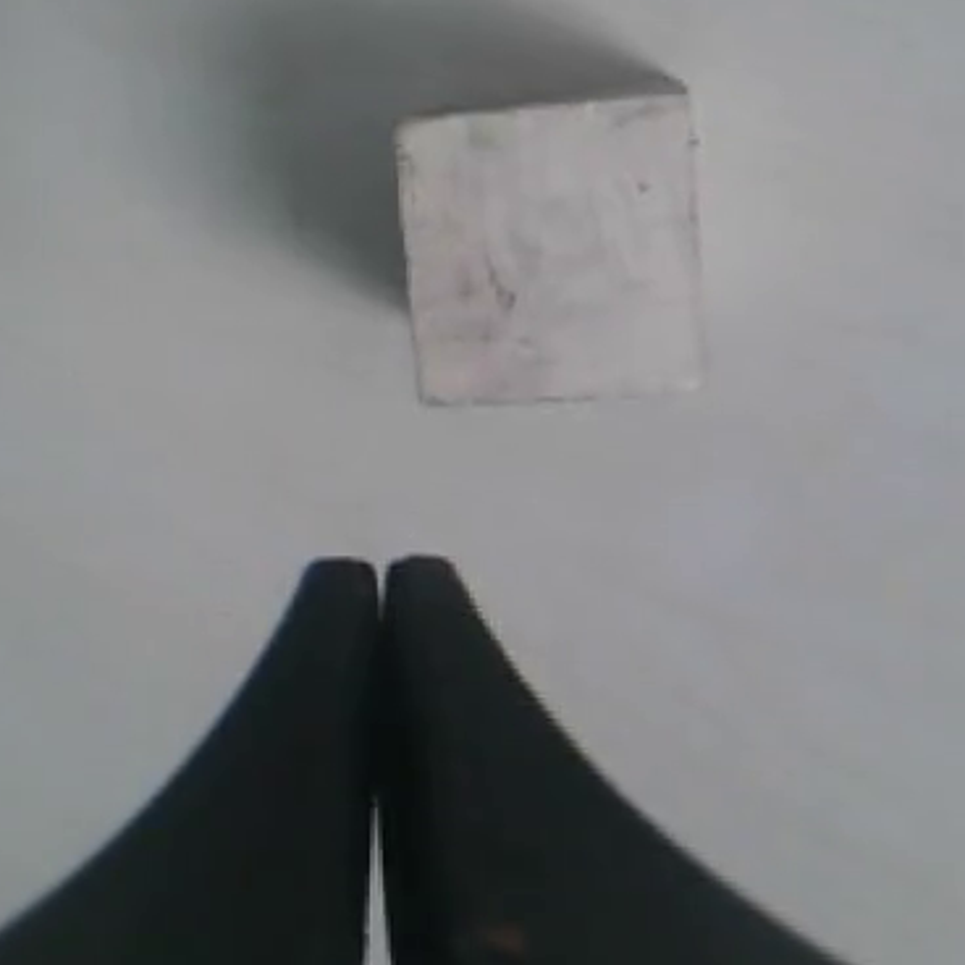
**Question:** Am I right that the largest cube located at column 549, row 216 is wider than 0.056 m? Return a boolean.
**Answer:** false

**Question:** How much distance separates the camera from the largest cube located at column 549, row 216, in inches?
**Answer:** 6.6 in

